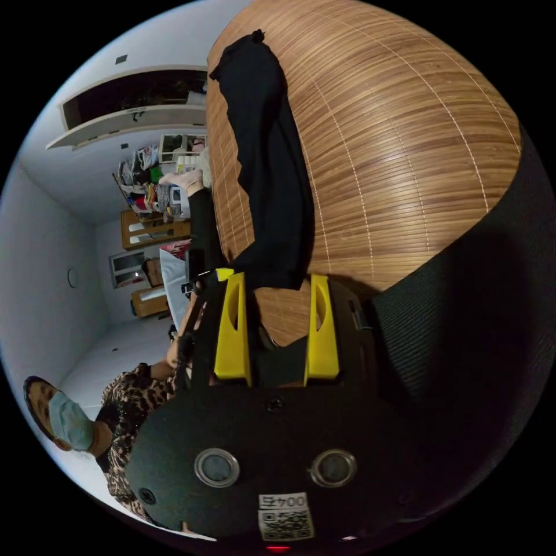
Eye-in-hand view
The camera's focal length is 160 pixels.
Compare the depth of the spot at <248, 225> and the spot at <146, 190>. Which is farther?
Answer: The spot at <146, 190>.
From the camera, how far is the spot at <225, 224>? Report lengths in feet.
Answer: 1.5 feet.
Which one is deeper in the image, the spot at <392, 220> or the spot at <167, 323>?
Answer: The spot at <167, 323>.
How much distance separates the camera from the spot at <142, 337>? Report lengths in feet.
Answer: 8.4 feet.
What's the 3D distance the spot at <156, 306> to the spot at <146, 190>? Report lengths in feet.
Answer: 9.4 feet.
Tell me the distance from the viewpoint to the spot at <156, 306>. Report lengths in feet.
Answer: 11.3 feet.
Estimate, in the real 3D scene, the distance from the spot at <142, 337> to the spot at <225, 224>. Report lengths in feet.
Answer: 12.0 feet.
